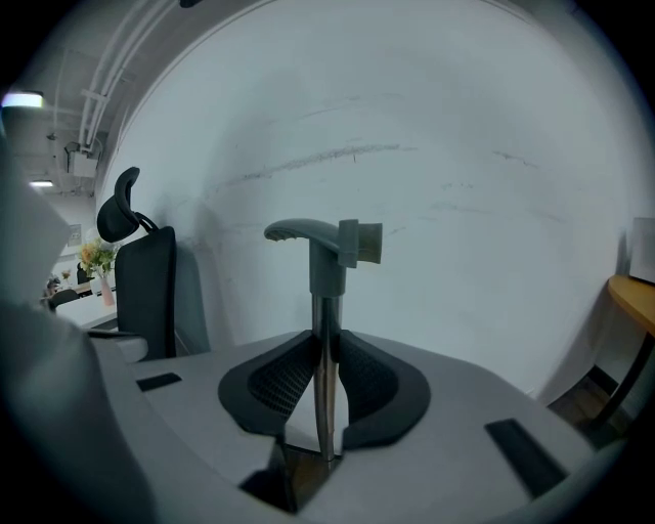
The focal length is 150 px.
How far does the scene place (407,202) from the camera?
7.86 inches

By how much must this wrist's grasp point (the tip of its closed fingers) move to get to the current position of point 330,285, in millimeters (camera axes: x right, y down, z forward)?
(8, -38, -19)

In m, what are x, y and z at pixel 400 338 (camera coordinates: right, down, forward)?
(0.121, 0.133, 0.230)

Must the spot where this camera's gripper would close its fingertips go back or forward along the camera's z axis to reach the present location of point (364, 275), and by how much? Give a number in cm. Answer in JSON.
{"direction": "forward", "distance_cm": 12.3}

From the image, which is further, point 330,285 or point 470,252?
point 470,252

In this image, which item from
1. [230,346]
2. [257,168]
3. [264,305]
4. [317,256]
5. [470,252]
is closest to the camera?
[317,256]

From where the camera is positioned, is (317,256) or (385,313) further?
(385,313)

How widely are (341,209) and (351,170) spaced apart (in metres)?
0.061

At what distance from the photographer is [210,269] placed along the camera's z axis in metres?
0.305

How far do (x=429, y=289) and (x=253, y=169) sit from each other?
362mm

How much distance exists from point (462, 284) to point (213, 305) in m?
0.516

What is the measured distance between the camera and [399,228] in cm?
20.8

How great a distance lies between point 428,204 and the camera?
0.193 meters

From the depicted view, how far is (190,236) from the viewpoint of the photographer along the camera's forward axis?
307 mm

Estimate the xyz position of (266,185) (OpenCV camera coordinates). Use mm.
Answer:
(-108, -128, 243)

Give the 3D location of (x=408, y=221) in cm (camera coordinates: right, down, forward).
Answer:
(11.4, -5.4, 20.4)

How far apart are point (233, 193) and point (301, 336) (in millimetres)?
296

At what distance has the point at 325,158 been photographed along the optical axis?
0.704 ft

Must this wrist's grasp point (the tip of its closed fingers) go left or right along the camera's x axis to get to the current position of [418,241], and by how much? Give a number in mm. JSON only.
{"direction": "right", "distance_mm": 136}

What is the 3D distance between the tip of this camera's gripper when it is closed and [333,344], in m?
0.015

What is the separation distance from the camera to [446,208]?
0.187 m

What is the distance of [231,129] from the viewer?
0.240m

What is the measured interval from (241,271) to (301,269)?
134mm

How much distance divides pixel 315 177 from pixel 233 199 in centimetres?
17.0

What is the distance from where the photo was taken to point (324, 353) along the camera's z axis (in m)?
0.098

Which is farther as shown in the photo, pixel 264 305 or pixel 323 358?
pixel 264 305

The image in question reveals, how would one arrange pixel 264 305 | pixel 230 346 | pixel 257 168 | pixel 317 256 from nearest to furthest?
1. pixel 317 256
2. pixel 257 168
3. pixel 264 305
4. pixel 230 346
